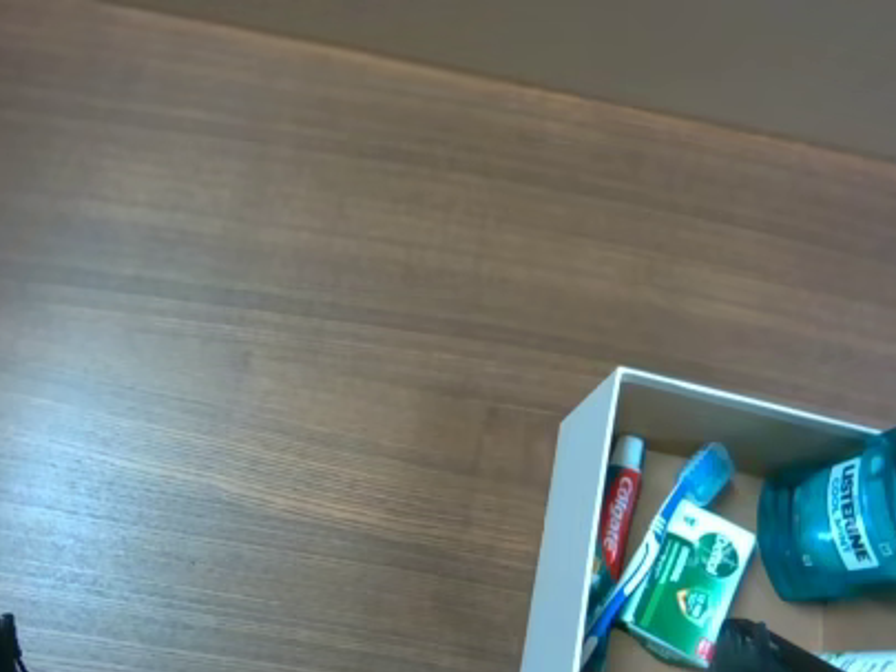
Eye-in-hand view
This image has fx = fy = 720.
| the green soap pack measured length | 91mm |
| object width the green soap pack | 49mm |
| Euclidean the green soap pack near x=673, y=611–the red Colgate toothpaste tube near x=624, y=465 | 91mm |
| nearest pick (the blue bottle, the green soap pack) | the blue bottle |
